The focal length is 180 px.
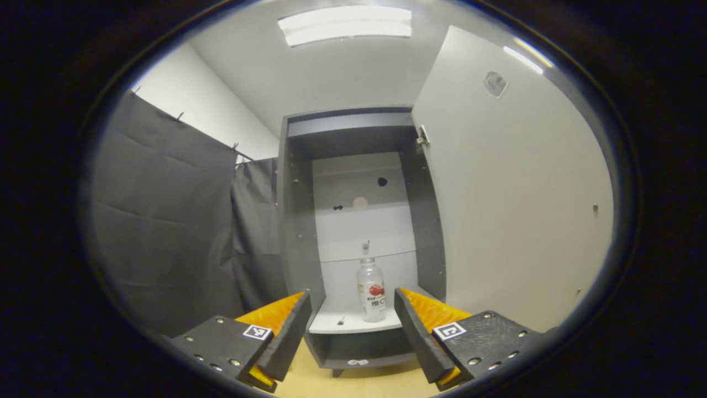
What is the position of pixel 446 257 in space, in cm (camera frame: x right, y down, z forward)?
(22.3, 14.8, 35.6)

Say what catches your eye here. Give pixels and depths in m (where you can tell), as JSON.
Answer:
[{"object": "low shelf", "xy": [342, 323], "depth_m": 0.349}, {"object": "clear plastic bottle", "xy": [371, 289]}]

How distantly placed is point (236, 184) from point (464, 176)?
1.375 meters

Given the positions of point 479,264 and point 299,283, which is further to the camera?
point 299,283

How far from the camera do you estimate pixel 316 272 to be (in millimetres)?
513

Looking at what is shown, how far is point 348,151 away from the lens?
62.7 cm

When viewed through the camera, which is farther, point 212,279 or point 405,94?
point 405,94

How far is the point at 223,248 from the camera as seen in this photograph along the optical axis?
0.850 meters

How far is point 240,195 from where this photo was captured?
108.4 cm

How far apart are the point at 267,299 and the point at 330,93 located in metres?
2.671

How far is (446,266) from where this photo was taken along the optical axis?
1.154 ft

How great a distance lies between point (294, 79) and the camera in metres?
1.644

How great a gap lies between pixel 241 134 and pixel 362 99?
176.4 centimetres

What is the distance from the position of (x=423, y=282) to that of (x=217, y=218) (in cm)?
117.3

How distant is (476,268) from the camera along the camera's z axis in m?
0.239

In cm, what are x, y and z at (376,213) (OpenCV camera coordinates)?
(9.0, 4.3, 62.3)

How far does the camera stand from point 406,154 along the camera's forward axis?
1.829 ft

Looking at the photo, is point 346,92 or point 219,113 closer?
point 219,113
